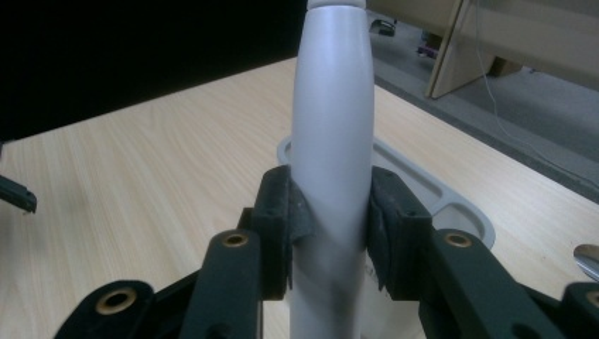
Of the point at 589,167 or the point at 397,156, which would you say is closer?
the point at 397,156

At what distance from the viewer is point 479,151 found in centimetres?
41.3

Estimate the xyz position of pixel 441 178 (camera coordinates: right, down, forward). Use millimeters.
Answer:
(176, 12, 377)

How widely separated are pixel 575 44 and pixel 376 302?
5.075 feet

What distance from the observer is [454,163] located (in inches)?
15.61

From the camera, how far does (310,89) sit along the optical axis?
0.085 meters

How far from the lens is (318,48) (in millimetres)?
83

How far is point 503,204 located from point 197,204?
1.137ft

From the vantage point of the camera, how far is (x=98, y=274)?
0.278m

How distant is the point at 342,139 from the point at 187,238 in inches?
10.50

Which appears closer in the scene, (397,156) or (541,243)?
(397,156)

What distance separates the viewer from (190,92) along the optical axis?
52.0cm

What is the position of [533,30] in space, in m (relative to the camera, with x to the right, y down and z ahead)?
(0.984, -0.583, 1.279)

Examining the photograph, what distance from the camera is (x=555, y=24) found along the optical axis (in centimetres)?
121.4

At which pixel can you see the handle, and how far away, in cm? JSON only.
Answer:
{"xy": [332, 161], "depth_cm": 8.5}

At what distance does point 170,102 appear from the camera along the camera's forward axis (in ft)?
1.631

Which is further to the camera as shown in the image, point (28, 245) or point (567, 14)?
point (567, 14)

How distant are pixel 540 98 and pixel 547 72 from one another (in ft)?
2.083
